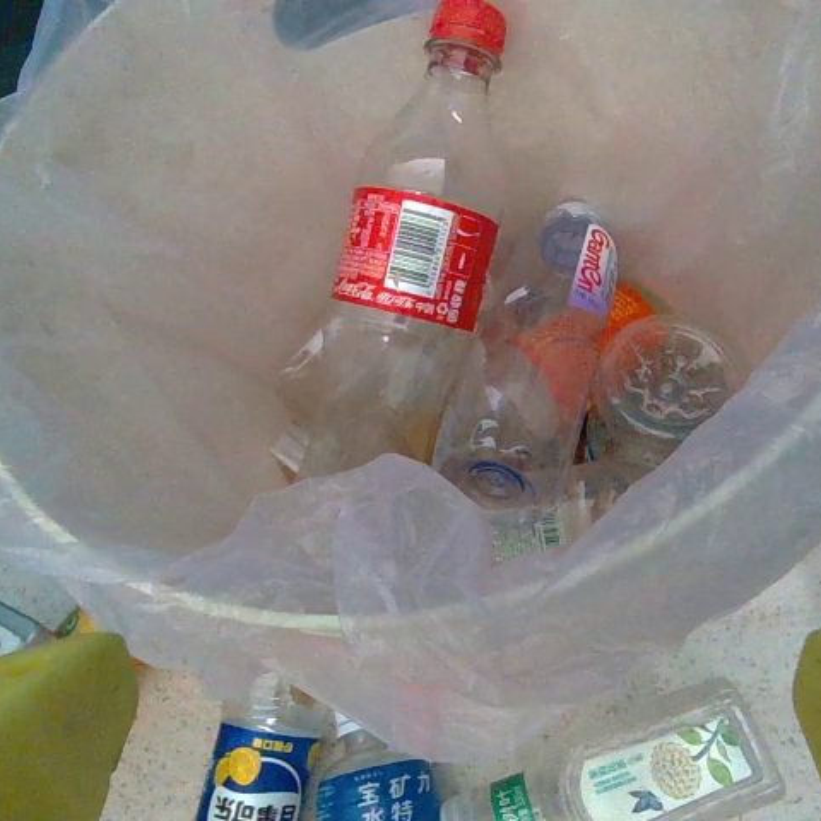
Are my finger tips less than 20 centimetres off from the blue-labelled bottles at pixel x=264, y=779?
no
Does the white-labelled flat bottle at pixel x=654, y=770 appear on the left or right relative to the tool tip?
right
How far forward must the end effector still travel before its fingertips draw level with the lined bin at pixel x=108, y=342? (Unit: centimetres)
15 centimetres
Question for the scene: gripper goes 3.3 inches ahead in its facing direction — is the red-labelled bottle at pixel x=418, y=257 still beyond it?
yes
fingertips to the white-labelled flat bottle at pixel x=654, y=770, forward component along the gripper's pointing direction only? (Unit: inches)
5 inches
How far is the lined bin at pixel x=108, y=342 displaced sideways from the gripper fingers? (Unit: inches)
left 5 inches
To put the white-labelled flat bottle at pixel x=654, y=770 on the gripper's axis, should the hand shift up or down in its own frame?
down
